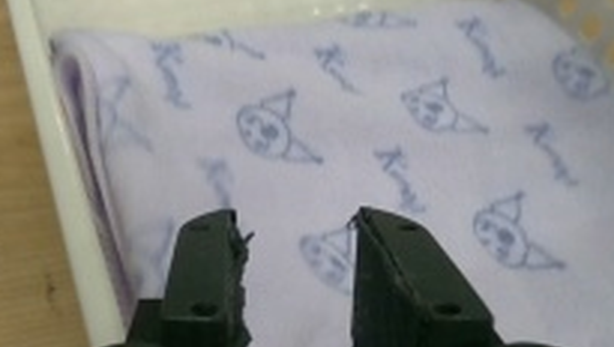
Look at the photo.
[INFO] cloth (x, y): (432, 169)
